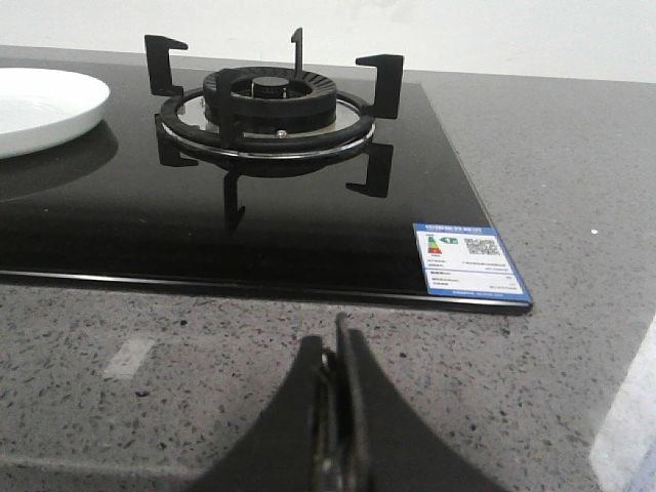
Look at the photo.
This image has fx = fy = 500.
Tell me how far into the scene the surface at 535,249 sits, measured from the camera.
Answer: Roughly 28 centimetres.
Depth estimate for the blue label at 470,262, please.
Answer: Roughly 25 centimetres.
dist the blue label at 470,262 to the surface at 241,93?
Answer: Roughly 26 centimetres.
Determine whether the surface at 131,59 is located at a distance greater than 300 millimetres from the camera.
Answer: Yes.
